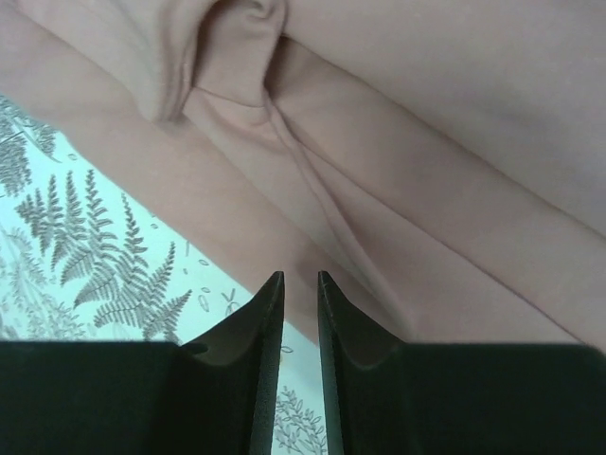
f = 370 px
**In the direction the gripper is pointing, how far off is the pink cloth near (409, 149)? Answer in m. No need to be exact. Reply in plain English.**
Approx. 0.03 m.

**What side-to-side motion aligns the claw with the pink cloth? Answer in m. No need to be exact. Reply in plain English.**
Maybe 0.04 m right.

